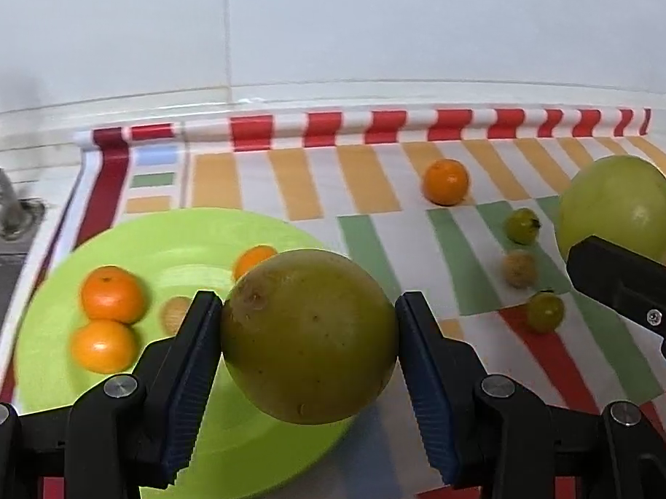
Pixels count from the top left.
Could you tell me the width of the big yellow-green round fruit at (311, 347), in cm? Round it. around 4 centimetres
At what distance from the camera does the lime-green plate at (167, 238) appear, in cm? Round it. around 32 centimetres
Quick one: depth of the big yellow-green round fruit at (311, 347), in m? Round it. around 0.09 metres
